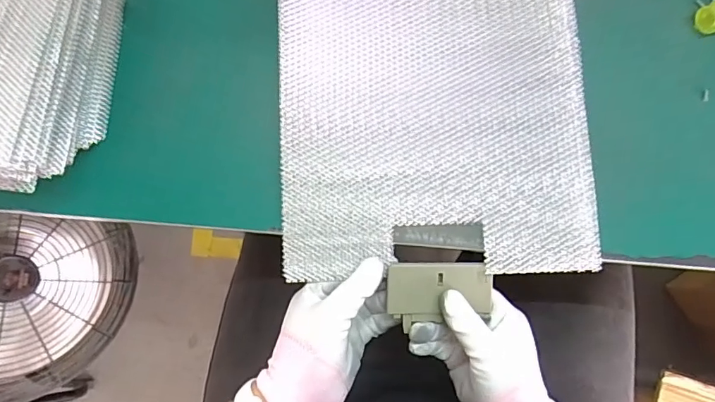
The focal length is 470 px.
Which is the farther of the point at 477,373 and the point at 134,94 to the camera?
the point at 134,94

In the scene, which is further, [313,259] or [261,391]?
[313,259]

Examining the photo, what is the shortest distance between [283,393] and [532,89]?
0.310 m

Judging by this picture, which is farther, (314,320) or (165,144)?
(165,144)

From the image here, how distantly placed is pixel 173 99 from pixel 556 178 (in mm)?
337

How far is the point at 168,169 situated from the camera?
42.0 centimetres

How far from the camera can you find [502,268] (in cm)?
37.6

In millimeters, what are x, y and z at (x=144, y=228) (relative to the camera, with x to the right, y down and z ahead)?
(-487, 62, 1081)

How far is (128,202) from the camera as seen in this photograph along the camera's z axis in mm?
408

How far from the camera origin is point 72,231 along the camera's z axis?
88.4 centimetres

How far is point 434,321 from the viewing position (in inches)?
15.19

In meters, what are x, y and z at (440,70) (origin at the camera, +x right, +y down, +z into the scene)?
(0.070, -0.110, 0.397)

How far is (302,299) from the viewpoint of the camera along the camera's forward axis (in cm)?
38.3

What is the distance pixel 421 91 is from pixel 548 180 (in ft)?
0.417

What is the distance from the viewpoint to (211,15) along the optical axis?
447 millimetres

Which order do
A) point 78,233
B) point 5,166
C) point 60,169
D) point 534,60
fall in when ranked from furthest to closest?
point 78,233, point 534,60, point 60,169, point 5,166

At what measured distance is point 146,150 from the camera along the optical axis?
0.412 meters

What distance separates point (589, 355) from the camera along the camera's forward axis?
1.657ft

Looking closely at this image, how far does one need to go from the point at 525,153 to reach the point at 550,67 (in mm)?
77

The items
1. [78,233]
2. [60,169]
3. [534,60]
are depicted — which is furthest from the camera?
[78,233]

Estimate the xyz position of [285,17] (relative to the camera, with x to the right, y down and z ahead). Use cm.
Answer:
(-6.1, -15.4, 39.7)

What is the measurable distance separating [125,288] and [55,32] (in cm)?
76.6

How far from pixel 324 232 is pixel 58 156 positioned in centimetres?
20.3
